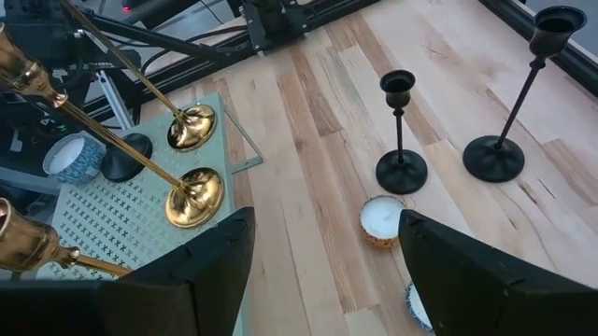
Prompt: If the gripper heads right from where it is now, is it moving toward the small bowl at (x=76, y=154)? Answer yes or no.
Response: no

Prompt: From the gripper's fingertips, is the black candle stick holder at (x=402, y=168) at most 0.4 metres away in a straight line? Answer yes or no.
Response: yes

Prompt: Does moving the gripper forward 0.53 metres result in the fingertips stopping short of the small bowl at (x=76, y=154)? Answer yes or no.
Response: no

